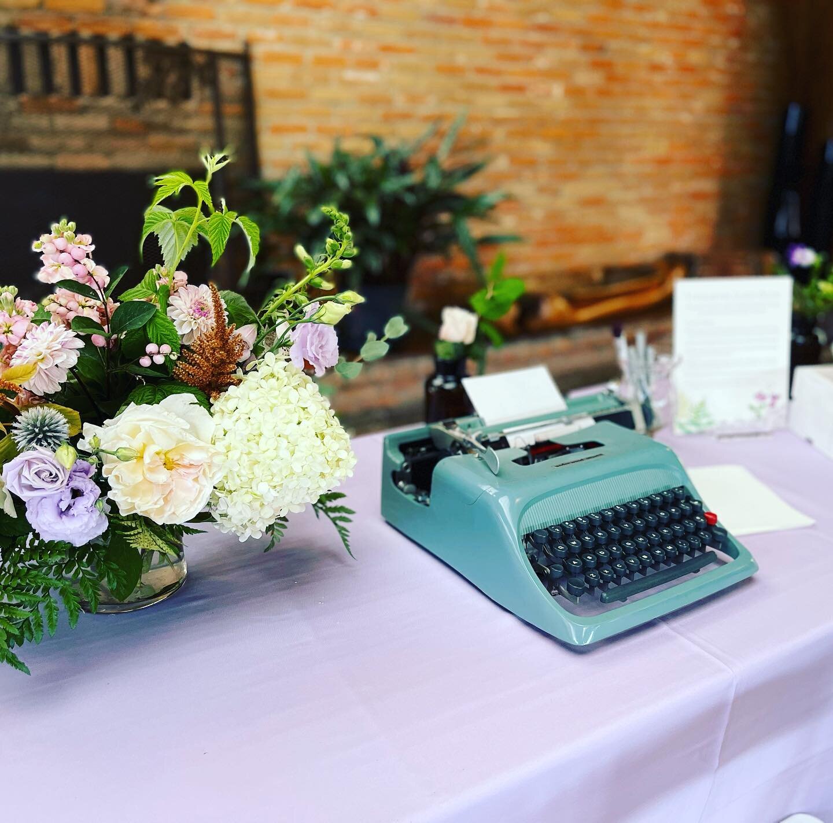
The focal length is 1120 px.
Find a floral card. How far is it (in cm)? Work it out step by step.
Location: (732, 353)
Edge pixels: (724, 433), (737, 278)
Size in pixels = sqrt((737 - 724)^2 + (433 - 278)^2) = 156 px
Physical size: about 23.0 cm
Distance from the camera = focal length * physical size / size in pixels = 1120 * 23.0 / 156 = 165.1 cm
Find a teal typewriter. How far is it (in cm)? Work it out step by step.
Location: (561, 516)
Edge pixels: (385, 465), (751, 572)
Size in pixels = sqrt((751 - 385)^2 + (572 - 465)^2) = 381 px
Physical size: about 42.1 cm
Distance from the camera = focal length * physical size / size in pixels = 1120 * 42.1 / 381 = 123.8 cm
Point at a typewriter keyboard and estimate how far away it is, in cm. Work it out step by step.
Location: (626, 547)
Edge pixels: (534, 569), (722, 527)
Size in pixels = sqrt((722 - 534)^2 + (569 - 527)^2) = 193 px
Physical size: about 20.8 cm
Distance from the camera = focal length * physical size / size in pixels = 1120 * 20.8 / 193 = 120.7 cm
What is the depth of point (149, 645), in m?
1.146
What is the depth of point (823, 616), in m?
1.192
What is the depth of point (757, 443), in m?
1.632
